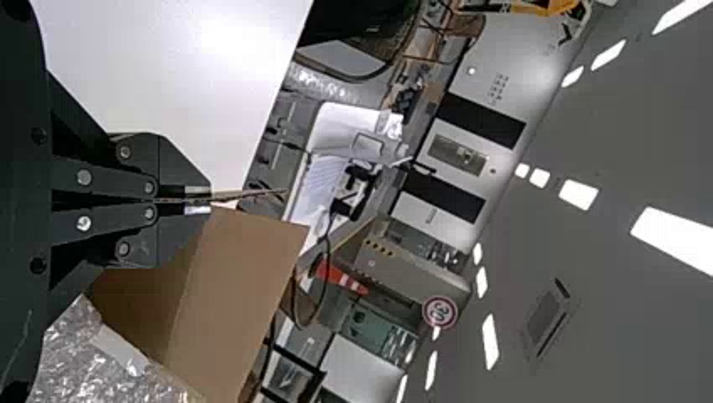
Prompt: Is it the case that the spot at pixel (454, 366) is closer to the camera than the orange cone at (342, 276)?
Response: no

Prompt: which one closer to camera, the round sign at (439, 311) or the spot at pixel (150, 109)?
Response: the spot at pixel (150, 109)

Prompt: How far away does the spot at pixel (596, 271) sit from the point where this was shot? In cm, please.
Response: 341 cm

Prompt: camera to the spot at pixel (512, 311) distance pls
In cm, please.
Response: 506 cm

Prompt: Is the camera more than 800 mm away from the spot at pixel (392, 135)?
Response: yes

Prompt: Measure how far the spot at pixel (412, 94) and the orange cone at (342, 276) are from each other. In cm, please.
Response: 276 cm

